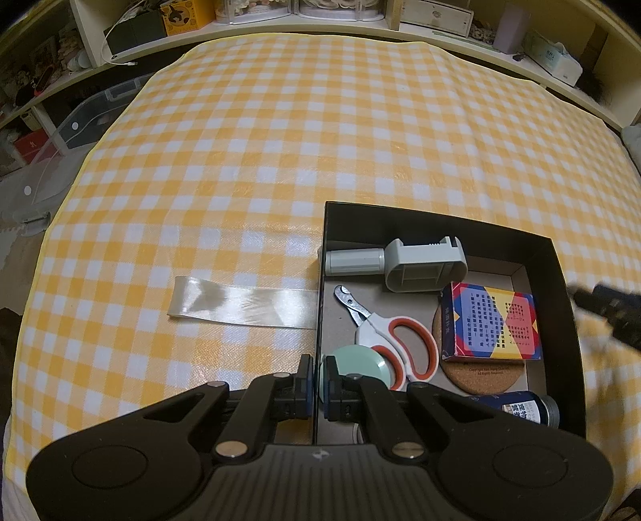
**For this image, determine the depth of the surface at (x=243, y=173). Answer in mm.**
~274 millimeters

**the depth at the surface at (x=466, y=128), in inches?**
~12.4 inches

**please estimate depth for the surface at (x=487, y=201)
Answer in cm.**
~28.1 centimeters

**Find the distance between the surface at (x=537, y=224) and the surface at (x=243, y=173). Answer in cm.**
~33.4 centimeters

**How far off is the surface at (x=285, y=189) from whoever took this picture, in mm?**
~270 millimeters

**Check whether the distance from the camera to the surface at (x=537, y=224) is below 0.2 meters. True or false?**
False

